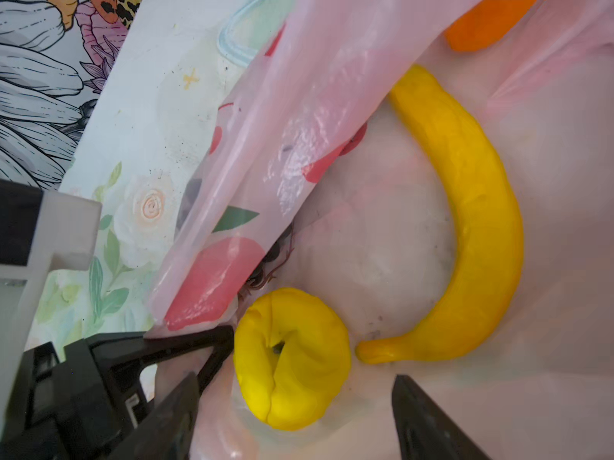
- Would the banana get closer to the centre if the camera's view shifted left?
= no
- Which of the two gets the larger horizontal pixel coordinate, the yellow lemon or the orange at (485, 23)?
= the orange
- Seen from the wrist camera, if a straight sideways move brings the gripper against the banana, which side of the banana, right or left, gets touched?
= left
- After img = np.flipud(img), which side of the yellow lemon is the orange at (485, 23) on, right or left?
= right
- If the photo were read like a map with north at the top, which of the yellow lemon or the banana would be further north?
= the banana
